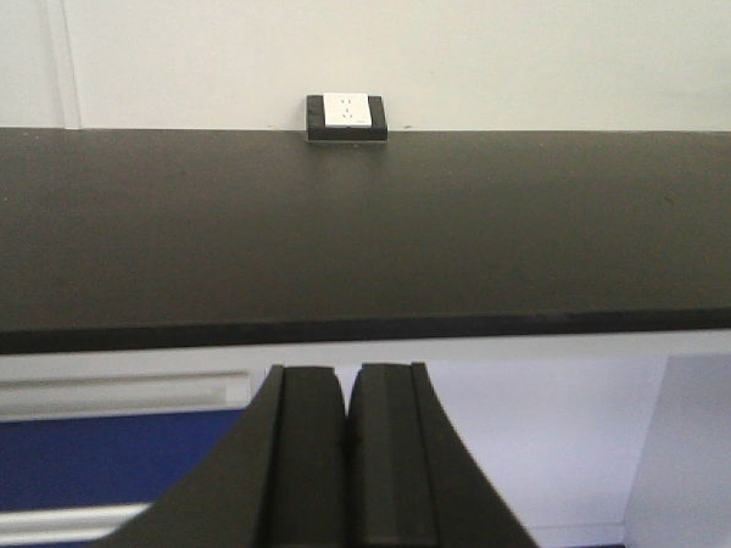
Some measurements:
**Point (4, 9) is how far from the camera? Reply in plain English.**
The camera is 39.0 inches from point (4, 9).

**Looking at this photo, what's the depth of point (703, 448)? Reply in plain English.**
Maybe 38.8 inches.

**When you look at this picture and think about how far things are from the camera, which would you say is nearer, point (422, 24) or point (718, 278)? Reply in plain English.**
point (718, 278)

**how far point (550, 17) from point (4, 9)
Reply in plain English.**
Just about 38.1 inches.

